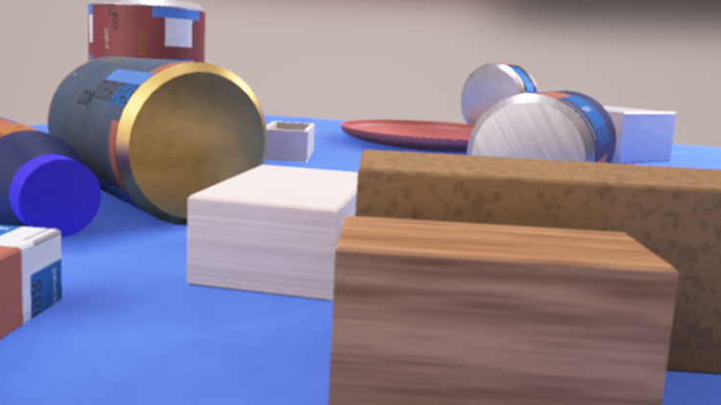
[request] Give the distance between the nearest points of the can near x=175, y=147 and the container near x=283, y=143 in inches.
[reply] 4.7 in
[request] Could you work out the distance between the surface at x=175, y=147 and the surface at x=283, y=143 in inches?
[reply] 9.0 in
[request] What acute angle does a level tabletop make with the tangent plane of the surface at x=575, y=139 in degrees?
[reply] 90°
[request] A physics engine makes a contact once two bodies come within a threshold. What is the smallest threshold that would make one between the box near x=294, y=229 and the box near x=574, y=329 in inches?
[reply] 1.8 in
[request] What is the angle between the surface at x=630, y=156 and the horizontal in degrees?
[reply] 90°
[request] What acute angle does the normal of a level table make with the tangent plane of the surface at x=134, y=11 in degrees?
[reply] 0°
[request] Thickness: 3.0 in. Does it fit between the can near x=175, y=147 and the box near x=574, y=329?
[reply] yes
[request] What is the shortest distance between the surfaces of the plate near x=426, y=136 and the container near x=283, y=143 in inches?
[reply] 2.4 in
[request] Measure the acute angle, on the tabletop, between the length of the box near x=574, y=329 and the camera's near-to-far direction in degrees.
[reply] 89°
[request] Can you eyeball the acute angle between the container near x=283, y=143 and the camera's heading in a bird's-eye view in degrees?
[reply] 0°
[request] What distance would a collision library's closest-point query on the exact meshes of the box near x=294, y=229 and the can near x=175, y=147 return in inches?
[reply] 0.8 in
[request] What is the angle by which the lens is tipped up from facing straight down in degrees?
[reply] 79°
